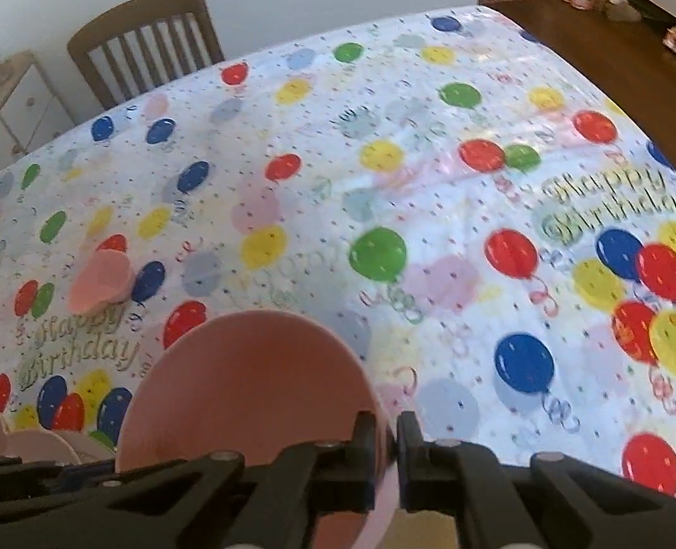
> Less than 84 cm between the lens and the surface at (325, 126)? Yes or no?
yes
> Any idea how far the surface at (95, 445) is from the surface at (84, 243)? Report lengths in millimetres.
Looks like 261 mm.
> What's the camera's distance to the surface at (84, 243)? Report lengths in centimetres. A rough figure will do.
47 cm from the camera.
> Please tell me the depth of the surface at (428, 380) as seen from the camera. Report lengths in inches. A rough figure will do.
I'd say 12 in.
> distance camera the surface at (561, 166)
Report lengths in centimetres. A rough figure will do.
Roughly 38 cm.
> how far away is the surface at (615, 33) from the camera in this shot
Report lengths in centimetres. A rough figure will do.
Estimated at 185 cm.
